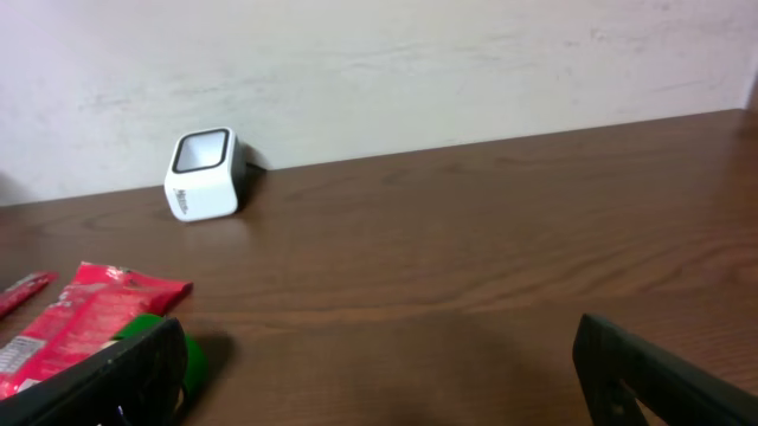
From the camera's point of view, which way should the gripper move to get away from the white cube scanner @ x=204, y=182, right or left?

right

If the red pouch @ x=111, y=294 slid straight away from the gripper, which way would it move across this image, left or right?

left

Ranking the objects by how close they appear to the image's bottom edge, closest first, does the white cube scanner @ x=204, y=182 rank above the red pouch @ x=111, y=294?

no

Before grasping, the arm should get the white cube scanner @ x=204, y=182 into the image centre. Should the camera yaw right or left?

left

